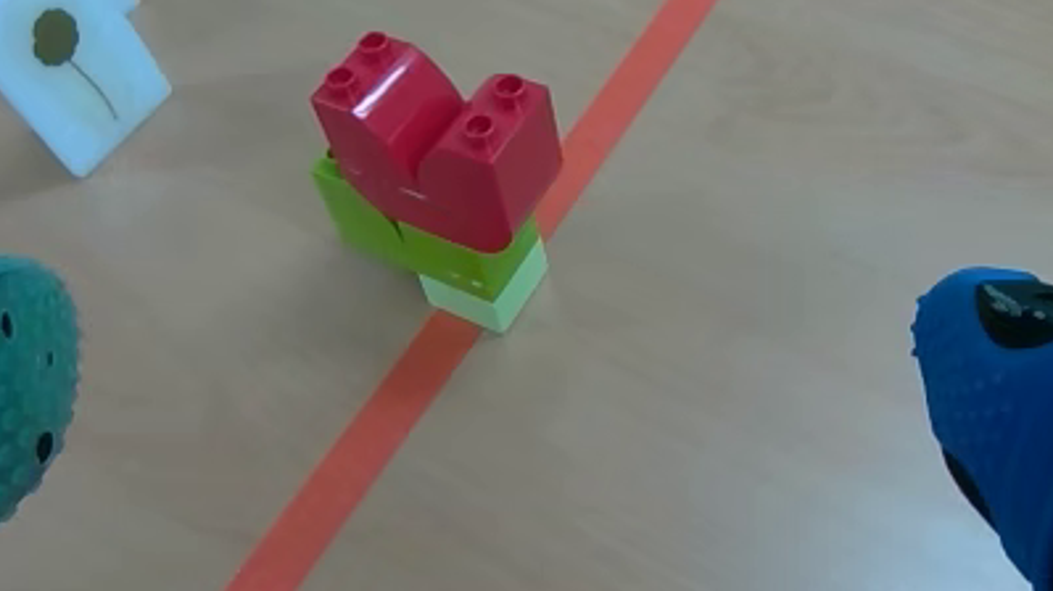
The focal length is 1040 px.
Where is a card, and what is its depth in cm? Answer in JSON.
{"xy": [46, 32], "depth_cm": 38.9}
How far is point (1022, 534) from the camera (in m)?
0.10
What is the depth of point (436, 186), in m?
0.30
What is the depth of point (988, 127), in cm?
40.4
